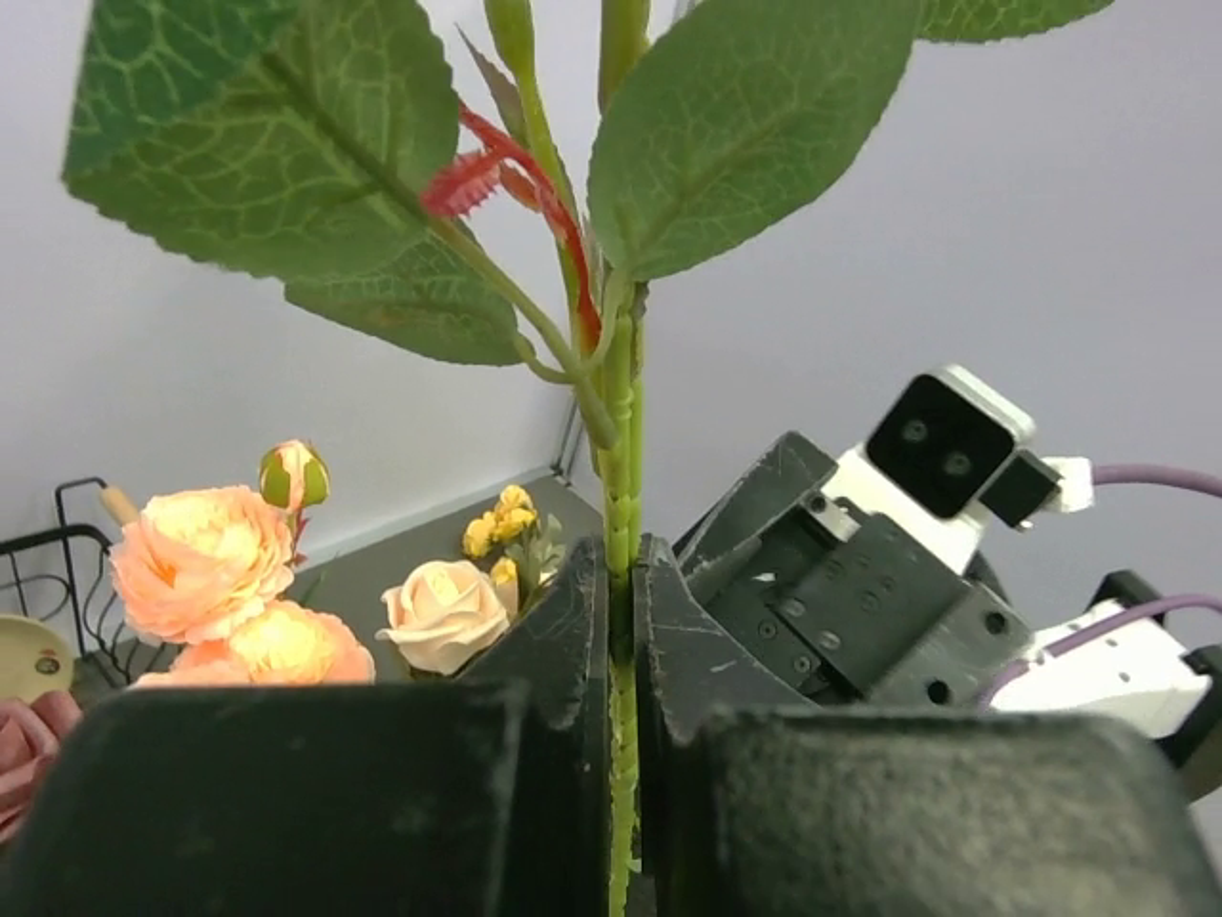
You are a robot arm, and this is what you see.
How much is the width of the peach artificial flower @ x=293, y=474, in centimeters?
~2.6 centimeters
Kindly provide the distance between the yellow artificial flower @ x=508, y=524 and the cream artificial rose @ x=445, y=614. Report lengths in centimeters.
~70.8 centimeters
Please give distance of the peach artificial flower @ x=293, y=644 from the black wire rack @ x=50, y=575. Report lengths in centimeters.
~52.1 centimeters
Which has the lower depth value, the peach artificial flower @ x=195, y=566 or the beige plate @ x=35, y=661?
the peach artificial flower
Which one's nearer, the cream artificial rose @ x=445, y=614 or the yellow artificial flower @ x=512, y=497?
the cream artificial rose
